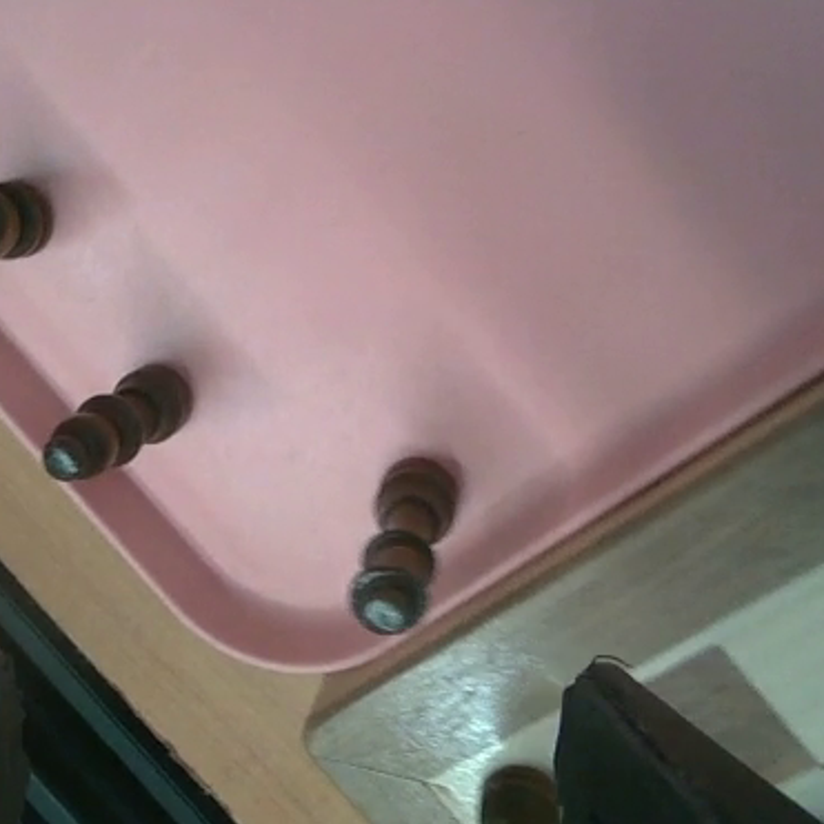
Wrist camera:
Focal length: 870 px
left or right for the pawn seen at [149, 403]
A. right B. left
B
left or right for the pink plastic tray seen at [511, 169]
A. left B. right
B
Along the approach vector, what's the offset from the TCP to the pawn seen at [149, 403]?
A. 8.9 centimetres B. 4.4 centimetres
A
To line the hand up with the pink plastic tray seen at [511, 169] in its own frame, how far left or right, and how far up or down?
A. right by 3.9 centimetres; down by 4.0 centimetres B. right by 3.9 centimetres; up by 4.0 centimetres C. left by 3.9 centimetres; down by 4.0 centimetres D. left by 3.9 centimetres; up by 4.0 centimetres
B
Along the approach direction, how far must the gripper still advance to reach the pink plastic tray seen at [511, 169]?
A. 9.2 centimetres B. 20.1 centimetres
A
